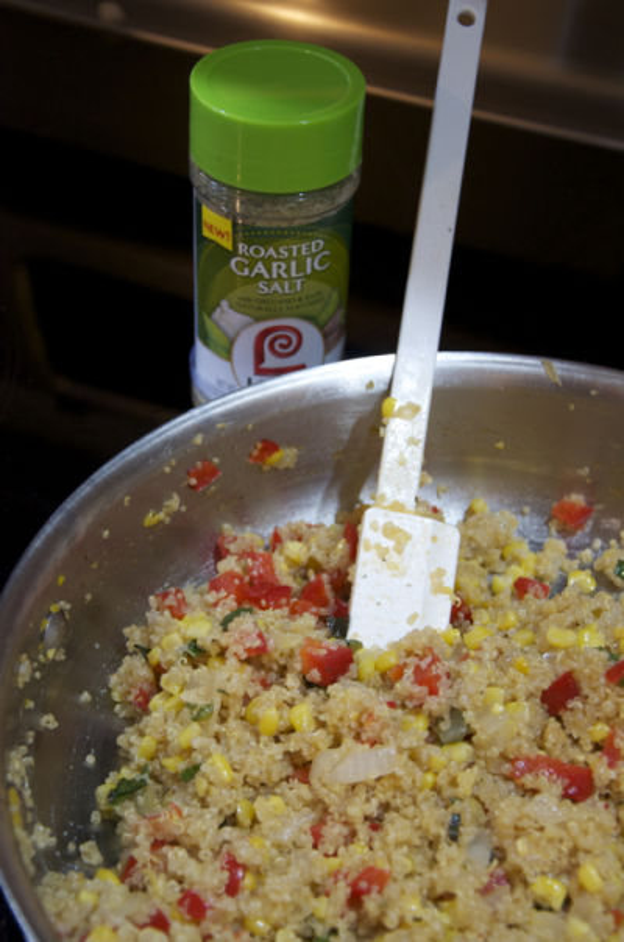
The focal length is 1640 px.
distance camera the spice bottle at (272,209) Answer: 54.9 centimetres
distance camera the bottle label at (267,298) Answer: 57.4 centimetres
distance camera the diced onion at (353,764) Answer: 50.8 centimetres
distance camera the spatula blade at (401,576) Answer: 54.6 centimetres
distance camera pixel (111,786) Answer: 52.0 centimetres
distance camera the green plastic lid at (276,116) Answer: 52.8 centimetres
